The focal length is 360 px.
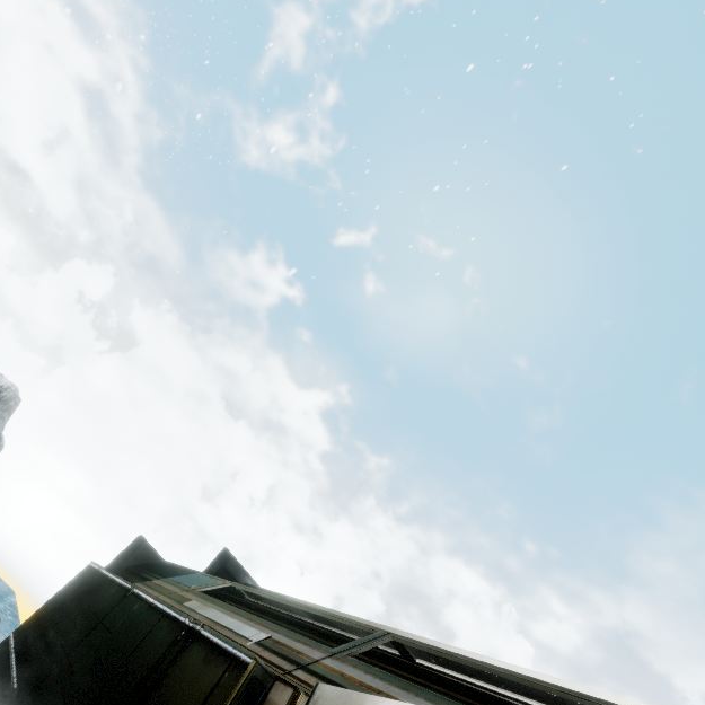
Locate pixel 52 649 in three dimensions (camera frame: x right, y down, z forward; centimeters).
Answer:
(-416, 414, 500)

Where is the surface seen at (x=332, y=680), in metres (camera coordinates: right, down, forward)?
(-0.15, 2.49, 2.71)

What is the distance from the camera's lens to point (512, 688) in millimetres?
4026

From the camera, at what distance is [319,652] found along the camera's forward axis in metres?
3.20

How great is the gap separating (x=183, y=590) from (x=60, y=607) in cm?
266

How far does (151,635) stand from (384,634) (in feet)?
8.12

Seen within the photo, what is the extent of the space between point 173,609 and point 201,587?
2042 mm

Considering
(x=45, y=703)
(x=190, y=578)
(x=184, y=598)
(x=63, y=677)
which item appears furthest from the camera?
(x=190, y=578)

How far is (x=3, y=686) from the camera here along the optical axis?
488 cm

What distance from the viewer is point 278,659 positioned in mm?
3097

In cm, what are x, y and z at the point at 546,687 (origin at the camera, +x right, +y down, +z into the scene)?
(135, 236, 251)

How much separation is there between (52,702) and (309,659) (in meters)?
3.14

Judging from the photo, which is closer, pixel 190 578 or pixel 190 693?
pixel 190 693

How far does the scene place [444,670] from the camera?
11.1 ft

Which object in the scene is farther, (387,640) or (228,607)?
(228,607)

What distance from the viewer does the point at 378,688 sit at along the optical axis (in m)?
2.57

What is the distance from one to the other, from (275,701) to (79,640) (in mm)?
3933

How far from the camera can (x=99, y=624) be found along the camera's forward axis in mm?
4804

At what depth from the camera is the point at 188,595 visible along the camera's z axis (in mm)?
5335

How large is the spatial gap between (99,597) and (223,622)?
9.98 feet

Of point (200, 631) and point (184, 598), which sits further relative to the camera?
point (184, 598)

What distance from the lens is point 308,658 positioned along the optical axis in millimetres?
3096

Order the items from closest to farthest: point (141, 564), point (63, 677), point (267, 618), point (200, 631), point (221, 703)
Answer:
1. point (221, 703)
2. point (200, 631)
3. point (63, 677)
4. point (267, 618)
5. point (141, 564)
